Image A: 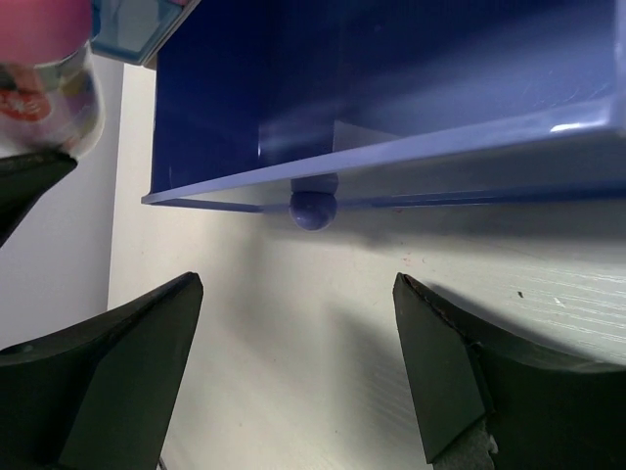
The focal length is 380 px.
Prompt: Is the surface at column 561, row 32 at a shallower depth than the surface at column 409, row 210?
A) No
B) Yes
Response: B)

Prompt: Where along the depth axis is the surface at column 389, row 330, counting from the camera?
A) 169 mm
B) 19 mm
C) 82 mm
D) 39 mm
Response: A)

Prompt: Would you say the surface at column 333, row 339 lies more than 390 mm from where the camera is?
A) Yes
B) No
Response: B)

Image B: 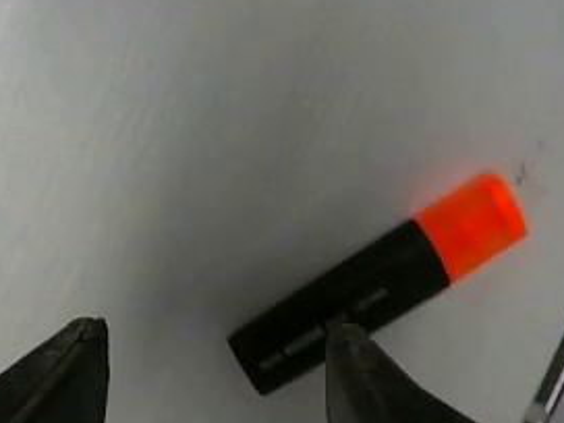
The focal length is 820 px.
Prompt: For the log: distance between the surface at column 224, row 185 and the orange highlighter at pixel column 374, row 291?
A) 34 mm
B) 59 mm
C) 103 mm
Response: B)

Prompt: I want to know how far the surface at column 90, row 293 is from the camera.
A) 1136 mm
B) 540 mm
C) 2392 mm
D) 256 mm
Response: D)

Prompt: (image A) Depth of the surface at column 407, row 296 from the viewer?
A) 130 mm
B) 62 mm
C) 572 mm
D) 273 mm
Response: A)

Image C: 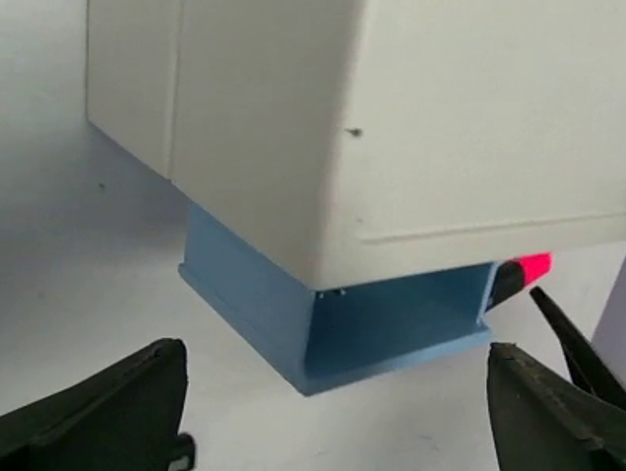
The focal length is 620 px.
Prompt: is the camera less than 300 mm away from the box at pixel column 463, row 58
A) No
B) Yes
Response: B)

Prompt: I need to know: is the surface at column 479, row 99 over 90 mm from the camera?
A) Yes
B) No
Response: A)

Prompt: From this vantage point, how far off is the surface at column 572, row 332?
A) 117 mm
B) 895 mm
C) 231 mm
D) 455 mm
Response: C)

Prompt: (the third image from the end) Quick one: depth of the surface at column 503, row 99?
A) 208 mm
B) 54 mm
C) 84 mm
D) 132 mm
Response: D)

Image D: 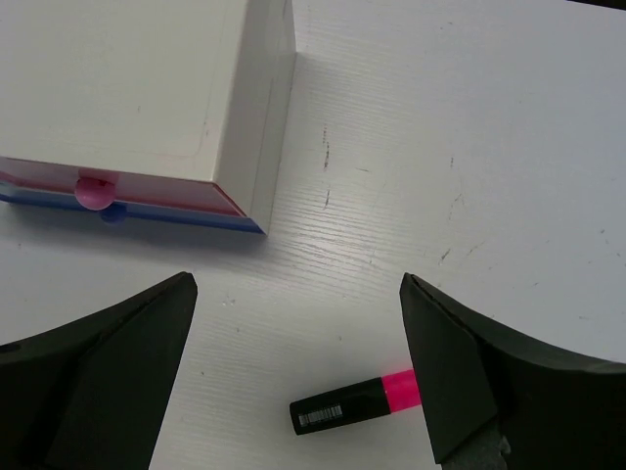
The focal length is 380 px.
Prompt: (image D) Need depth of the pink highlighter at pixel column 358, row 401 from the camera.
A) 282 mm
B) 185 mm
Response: A)

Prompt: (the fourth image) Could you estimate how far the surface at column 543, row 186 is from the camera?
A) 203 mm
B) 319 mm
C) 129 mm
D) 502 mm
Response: B)

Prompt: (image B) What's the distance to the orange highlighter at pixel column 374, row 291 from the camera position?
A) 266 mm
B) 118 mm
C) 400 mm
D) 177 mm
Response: A)

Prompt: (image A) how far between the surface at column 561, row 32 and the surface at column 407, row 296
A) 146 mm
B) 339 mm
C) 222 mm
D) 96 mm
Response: D)

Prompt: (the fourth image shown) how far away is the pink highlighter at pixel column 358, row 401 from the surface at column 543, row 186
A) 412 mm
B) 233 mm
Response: B)

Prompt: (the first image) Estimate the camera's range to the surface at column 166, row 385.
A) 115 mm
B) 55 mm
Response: A)

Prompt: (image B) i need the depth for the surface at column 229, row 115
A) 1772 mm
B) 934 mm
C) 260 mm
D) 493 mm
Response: C)

